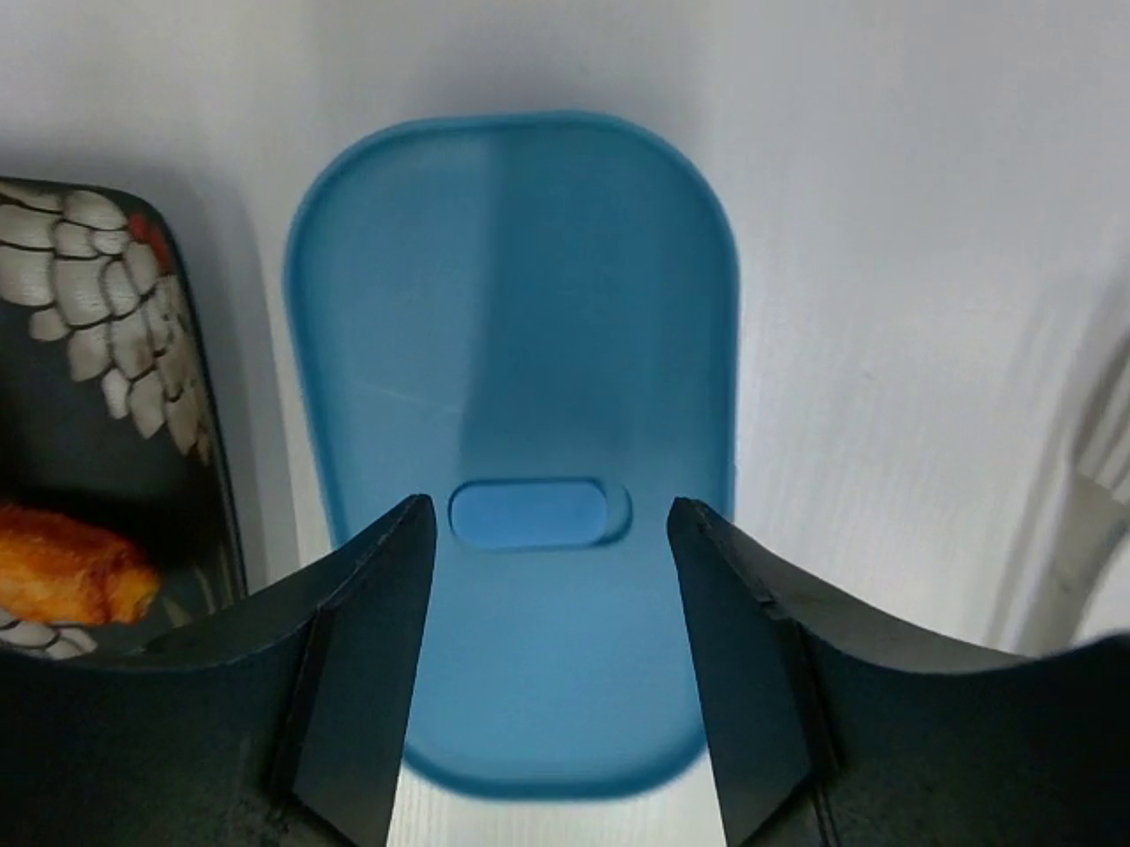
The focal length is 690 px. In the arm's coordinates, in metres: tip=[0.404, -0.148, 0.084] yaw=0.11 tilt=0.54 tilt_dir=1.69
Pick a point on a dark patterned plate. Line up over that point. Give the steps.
Dark patterned plate: pixel (108, 422)
Where the gripper would land: (560, 481)
Error right in the image ≈ -0.139 m
Error up in the image ≈ -0.001 m
Image right, in the arm's axes = (cos(yaw), sin(yaw)) = (cos(0.11), sin(0.11)) = (0.994, 0.110)
Image up, in the arm's axes = (-sin(yaw), cos(yaw)) = (-0.110, 0.994)
Move = error right × image right + error up × image up = -0.139 × (0.994, 0.110) + (-0.001) × (-0.110, 0.994) = (-0.138, -0.016) m
New position = tip + move = (0.404, -0.148) + (-0.138, -0.016) = (0.266, -0.164) m
Distance to move = √((-0.138)² + (-0.016)²) = 0.139 m
Lined up to begin with (within 0.02 m)? 0.139 ≥ 0.02, so no
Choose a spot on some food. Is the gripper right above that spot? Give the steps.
Food: pixel (67, 572)
Where the gripper would land: (560, 481)
Error right in the image ≈ -0.149 m
Error up in the image ≈ -0.043 m
Image right, in the arm's axes = (cos(yaw), sin(yaw)) = (cos(0.11), sin(0.11)) = (0.994, 0.110)
Image up, in the arm's axes = (-sin(yaw), cos(yaw)) = (-0.110, 0.994)
Move = error right × image right + error up × image up = -0.149 × (0.994, 0.110) + (-0.043) × (-0.110, 0.994) = (-0.143, -0.059) m
New position = tip + move = (0.404, -0.148) + (-0.143, -0.059) = (0.261, -0.207) m
Distance to move = √((-0.143)² + (-0.059)²) = 0.155 m
Lined up (within 0.02 m)? 0.155 ≥ 0.02, so no
